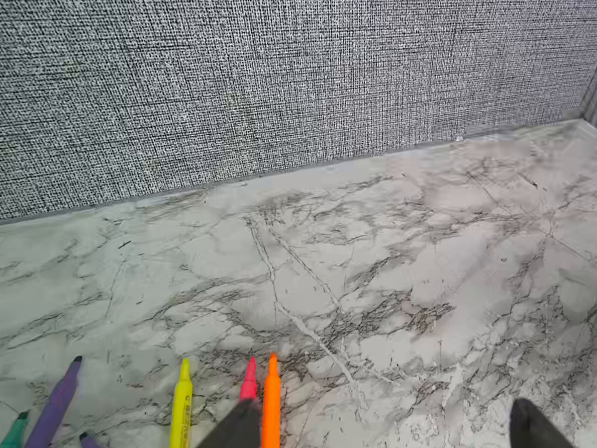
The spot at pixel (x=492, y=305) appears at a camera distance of 37 centimeters.
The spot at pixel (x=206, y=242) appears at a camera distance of 49 centimeters.
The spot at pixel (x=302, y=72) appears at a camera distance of 55 centimeters.
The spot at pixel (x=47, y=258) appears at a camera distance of 50 centimeters.
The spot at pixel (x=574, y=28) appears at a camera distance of 57 centimeters.
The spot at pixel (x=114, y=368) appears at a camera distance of 39 centimeters.
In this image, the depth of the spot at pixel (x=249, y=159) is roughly 61 centimeters.
